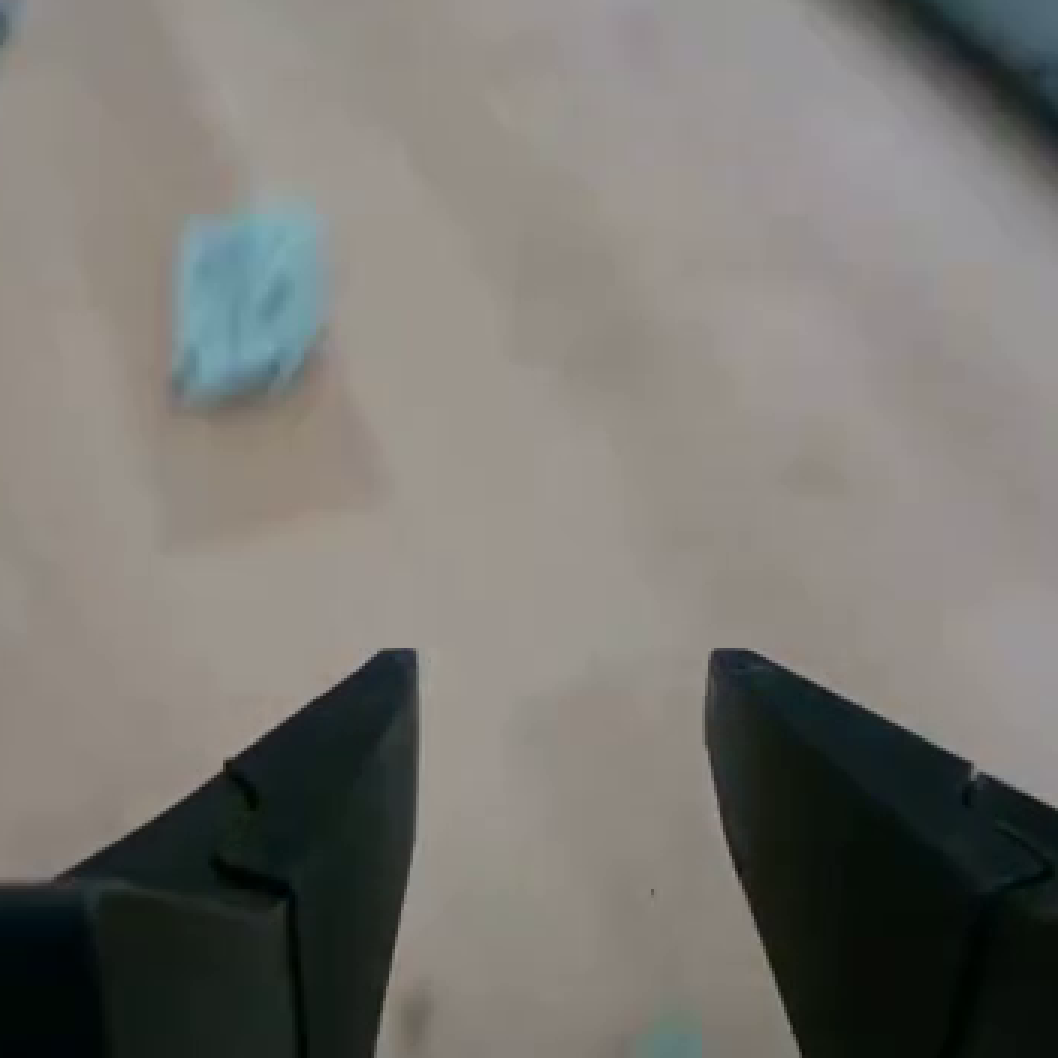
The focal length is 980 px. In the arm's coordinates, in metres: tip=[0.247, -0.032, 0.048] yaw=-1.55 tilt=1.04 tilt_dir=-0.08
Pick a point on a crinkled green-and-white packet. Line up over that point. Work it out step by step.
Crinkled green-and-white packet: at (245, 293)
Where the gripper would land: (461, 881)
Offset right in the image ≈ -0.052 m
Offset up in the image ≈ 0.129 m
Image right, in the arm's axes = (cos(yaw), sin(yaw)) = (cos(-1.55), sin(-1.55)) = (0.021, -1.000)
Image up, in the arm's axes = (-sin(yaw), cos(yaw)) = (1.000, 0.021)
Move = offset right * image right + offset up * image up = -0.052 * (0.021, -1.000) + 0.129 * (1.000, 0.021) = (0.128, 0.055) m
Goal = tip + move = (0.247, -0.032) + (0.128, 0.055) = (0.375, 0.023) m
Distance to move = sqrt(0.128^2 + 0.055^2) = 0.139 m
Already lined up (within 0.02 m)? 0.139 >= 0.02, so no
